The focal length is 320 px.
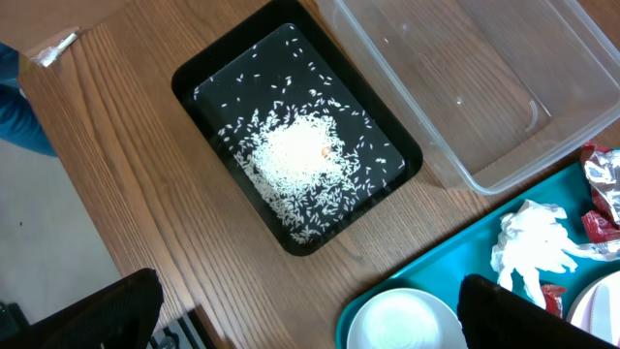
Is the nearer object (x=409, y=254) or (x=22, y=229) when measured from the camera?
(x=409, y=254)

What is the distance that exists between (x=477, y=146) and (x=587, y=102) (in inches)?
4.40

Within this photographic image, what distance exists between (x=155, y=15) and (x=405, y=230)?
44.3 cm

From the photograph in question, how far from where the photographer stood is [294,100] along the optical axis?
0.40 m

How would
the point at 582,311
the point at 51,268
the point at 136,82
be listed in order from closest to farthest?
the point at 582,311, the point at 136,82, the point at 51,268

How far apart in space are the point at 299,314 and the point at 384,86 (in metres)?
0.28

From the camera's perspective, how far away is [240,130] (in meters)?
0.40

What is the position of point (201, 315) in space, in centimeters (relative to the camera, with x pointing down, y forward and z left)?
(17.0, 37.9, 13.2)

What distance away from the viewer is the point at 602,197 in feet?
1.07

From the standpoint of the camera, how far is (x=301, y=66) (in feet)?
1.34

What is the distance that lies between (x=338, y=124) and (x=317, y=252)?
0.524 feet

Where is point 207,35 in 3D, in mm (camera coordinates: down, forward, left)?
(-191, 428, 141)

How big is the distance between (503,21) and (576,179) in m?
0.21

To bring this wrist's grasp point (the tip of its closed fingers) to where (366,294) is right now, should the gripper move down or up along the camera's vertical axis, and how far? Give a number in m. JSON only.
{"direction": "down", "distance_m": 0.104}

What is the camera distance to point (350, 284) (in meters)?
0.37

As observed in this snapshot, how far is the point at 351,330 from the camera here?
35.2 centimetres

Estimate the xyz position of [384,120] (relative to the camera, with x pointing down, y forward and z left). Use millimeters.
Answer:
(-66, 382, -89)

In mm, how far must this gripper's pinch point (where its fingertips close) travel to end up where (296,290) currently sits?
300

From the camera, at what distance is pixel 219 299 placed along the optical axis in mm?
381

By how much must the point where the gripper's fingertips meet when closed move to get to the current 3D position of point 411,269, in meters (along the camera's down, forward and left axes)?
(0.073, 0.263, -0.116)

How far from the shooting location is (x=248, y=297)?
37.9 cm

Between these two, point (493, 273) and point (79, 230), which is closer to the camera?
point (493, 273)

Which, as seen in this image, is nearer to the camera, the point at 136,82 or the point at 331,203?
the point at 331,203

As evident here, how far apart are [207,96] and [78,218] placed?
122.7cm

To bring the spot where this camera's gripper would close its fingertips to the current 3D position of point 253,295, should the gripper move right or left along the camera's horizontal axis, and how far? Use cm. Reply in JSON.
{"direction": "left", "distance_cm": 6.8}

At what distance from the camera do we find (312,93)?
0.40m

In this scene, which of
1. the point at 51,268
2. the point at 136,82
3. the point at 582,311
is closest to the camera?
the point at 582,311
